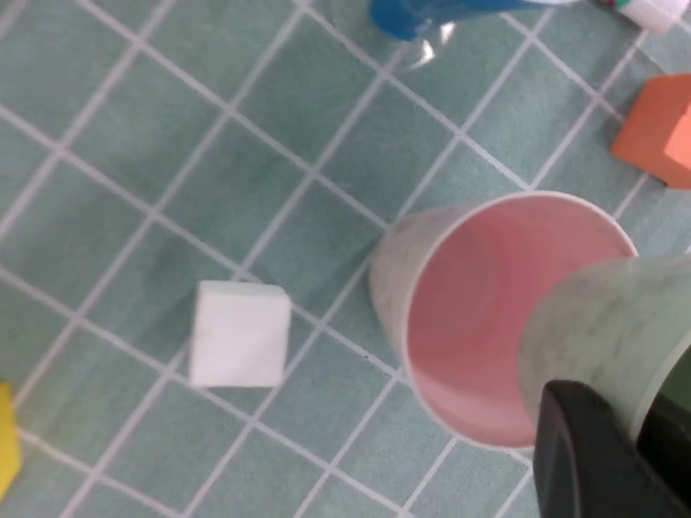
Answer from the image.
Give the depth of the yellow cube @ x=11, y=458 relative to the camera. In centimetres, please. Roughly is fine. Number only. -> 24
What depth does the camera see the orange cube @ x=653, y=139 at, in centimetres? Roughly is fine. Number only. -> 27
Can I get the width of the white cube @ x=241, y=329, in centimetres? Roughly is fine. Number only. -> 3
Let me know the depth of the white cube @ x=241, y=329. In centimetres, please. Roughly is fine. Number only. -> 24
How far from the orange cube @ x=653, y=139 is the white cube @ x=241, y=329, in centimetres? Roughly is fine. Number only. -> 18
